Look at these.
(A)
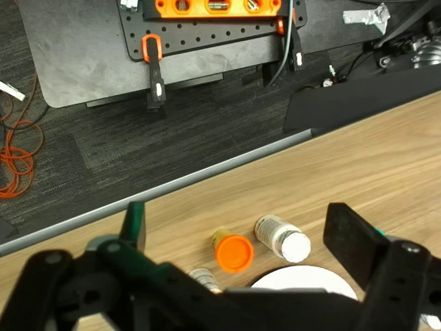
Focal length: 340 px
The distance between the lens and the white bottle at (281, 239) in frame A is 0.434 meters.
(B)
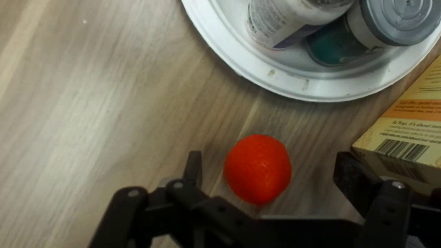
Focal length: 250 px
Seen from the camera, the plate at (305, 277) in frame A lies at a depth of 0.502 meters.
